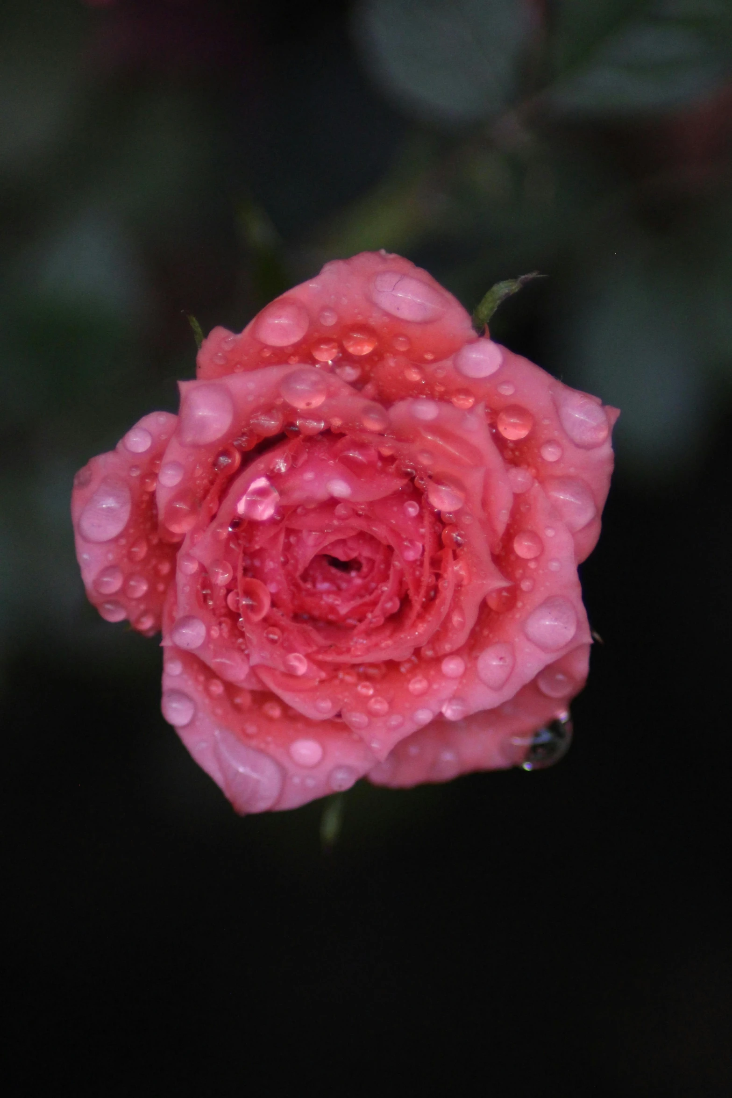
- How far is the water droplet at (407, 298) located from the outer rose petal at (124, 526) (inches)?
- 1.0 in
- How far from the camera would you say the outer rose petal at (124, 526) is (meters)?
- 0.089 m
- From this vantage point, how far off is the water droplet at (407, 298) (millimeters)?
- 86 mm
